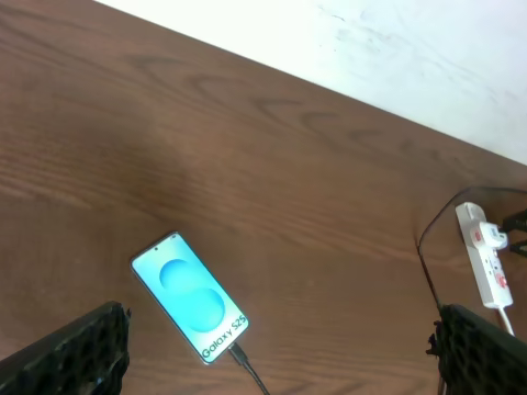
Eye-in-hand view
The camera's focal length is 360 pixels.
Input: What is the position of the phone expressed in the camera frame? Axes: x right, y down, z forward. Answer in cm.
Output: -9.7, 12.0, 40.8
Input: pos of the white adapter relative to cam, x right, y down, z forward, in cm
Output: 37.2, 7.8, 65.0
